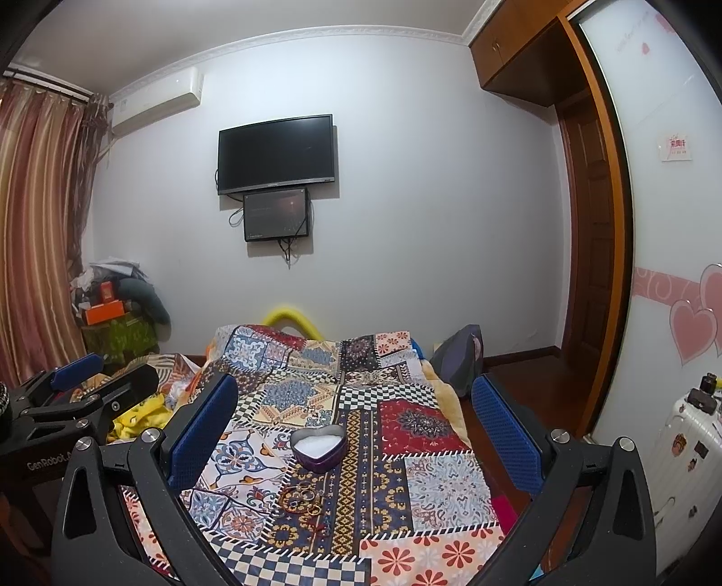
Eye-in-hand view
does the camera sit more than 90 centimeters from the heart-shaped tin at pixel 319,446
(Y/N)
N
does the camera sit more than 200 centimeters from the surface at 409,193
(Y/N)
N
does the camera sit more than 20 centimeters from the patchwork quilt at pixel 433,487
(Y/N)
Y
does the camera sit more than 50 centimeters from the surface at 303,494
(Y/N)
N
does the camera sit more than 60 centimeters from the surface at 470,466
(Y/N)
N
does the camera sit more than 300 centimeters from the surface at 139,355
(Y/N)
N
